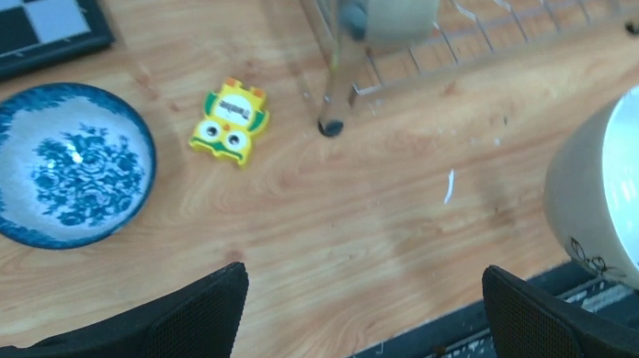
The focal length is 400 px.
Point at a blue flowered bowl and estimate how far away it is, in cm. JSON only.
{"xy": [61, 145], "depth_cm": 30.7}
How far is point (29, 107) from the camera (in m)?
0.280
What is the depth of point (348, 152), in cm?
36.9
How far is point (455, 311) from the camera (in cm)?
36.8
